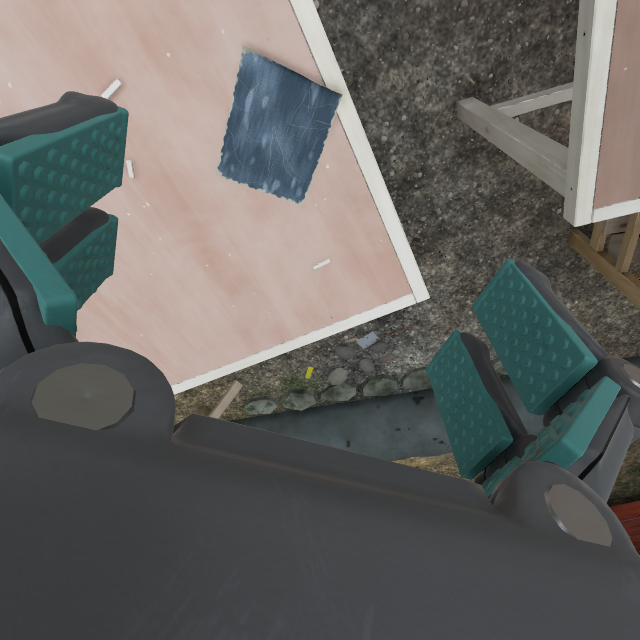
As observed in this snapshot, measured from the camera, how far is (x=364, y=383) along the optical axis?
65.04 inches

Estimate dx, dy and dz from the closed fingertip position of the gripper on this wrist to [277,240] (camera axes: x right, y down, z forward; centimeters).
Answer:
(-5.6, -9.5, 44.8)

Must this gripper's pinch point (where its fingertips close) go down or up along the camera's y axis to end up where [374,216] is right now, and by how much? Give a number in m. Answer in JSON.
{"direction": "up", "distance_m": 0.123}

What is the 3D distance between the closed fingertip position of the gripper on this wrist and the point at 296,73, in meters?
0.414

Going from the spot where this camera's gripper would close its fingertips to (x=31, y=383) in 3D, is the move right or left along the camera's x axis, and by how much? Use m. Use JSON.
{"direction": "left", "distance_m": 0.022}

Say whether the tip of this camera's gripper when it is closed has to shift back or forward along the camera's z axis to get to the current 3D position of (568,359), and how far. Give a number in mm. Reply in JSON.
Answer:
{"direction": "back", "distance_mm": 35}

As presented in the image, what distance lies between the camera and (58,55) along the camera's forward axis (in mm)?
446

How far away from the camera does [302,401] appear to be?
5.561 feet

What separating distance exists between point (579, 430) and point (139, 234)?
60.1 centimetres

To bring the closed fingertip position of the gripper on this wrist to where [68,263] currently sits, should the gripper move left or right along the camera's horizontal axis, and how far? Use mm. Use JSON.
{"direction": "left", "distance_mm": 56}

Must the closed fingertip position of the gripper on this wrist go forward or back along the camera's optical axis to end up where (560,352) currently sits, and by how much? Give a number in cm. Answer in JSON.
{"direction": "back", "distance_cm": 3.1}

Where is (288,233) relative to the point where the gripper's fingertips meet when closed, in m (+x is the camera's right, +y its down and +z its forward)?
(-0.040, -0.103, 0.442)

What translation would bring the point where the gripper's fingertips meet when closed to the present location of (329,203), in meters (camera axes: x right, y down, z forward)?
(0.017, -0.138, 0.416)

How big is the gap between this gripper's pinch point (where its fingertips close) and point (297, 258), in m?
0.471

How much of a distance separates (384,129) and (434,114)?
0.133 metres

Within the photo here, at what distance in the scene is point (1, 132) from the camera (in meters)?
0.070

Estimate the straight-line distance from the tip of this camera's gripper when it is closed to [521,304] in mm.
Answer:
63

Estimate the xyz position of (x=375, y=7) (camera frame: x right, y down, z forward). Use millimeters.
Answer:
(128, -719, 941)

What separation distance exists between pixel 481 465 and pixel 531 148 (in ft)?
2.360

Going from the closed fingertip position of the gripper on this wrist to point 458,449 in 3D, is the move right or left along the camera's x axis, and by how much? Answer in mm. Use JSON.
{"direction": "right", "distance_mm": 45}
